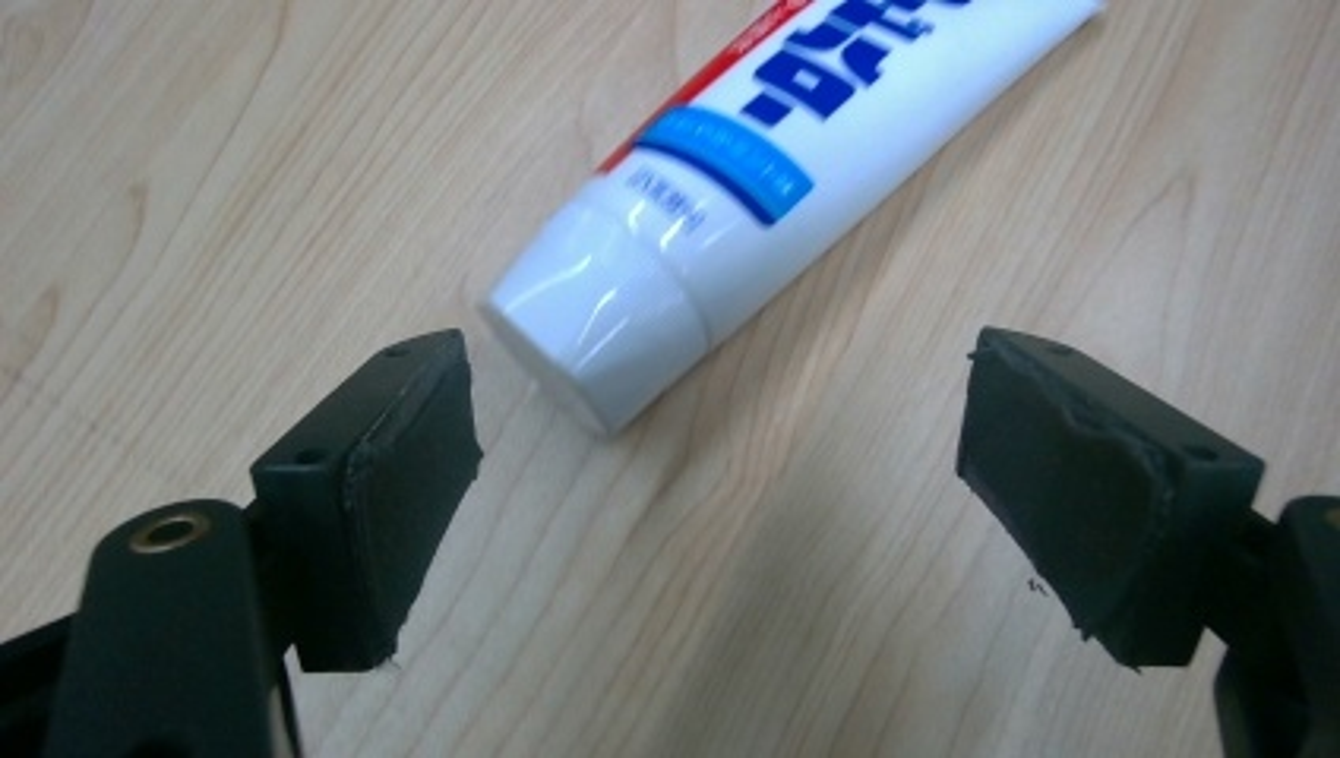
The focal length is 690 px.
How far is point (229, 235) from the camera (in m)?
0.17
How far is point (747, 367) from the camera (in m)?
0.15
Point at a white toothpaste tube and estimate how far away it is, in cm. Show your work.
Pixel: (848, 83)
Edge pixels: (708, 67), (849, 225)
Apparent span = √((849 − 708)² + (225 − 67)²) = 212 px
Real span ≈ 4.2 cm
Depth = focal length × real span / apparent span = 690 × 4.2 / 212 = 13.7 cm
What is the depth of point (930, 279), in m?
0.15
